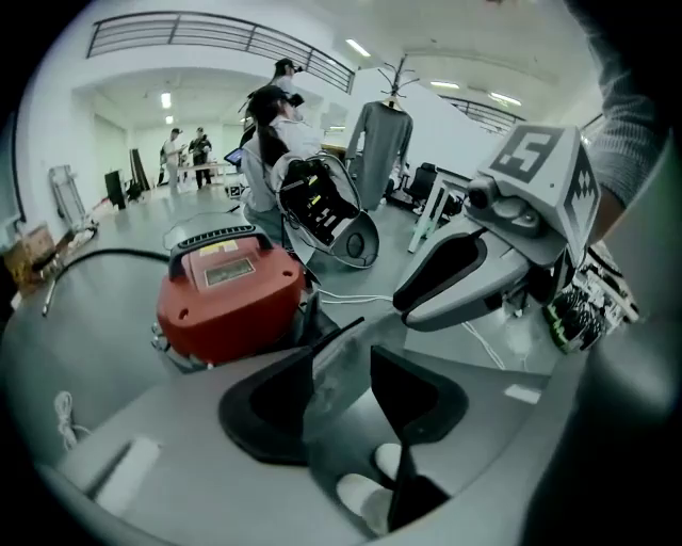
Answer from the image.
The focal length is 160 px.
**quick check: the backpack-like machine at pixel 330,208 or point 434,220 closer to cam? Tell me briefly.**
The backpack-like machine at pixel 330,208 is closest.

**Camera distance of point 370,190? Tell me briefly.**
Close to 1467 mm.

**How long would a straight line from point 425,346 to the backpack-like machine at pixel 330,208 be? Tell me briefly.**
That's roughly 824 mm.

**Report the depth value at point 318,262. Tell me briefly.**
It's about 1000 mm away.

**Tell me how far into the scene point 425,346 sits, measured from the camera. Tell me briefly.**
Looks like 632 mm.

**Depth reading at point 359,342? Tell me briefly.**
170 mm, roughly.

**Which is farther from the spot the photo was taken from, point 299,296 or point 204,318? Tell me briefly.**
Point 299,296, it's more distant.

